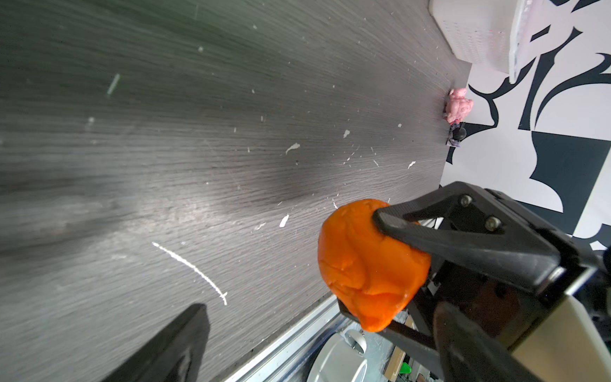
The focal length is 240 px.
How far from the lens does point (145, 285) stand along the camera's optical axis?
0.441ft

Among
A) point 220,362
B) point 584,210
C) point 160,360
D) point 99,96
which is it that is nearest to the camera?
point 160,360

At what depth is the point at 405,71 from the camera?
0.298 m

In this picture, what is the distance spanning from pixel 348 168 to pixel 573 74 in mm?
642

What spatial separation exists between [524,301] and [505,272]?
23 mm

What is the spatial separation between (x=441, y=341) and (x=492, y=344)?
0.071ft

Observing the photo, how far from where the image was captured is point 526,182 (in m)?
0.569

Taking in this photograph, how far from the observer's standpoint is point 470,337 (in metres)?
0.073

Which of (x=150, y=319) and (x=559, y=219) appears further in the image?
(x=559, y=219)

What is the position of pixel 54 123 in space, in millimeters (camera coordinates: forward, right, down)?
(92, -95, -24)

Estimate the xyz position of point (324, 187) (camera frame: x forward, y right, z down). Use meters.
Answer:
(0.235, 0.020, -0.003)

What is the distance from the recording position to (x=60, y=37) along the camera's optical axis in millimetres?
87

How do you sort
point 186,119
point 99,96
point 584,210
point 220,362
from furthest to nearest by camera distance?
point 584,210 > point 220,362 > point 186,119 > point 99,96

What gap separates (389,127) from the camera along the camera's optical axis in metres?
0.307

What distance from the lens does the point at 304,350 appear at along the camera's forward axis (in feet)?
0.981

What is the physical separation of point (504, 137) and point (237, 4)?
2.376 ft

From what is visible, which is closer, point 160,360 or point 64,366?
point 160,360

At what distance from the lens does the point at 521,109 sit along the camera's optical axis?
56.0 cm

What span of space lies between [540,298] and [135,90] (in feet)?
0.702

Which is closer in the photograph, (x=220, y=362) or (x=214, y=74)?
(x=214, y=74)

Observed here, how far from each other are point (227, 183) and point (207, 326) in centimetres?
7.8

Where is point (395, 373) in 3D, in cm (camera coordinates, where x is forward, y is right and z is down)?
(73.0, 28.0, 53.1)

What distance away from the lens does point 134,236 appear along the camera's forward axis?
0.123 meters
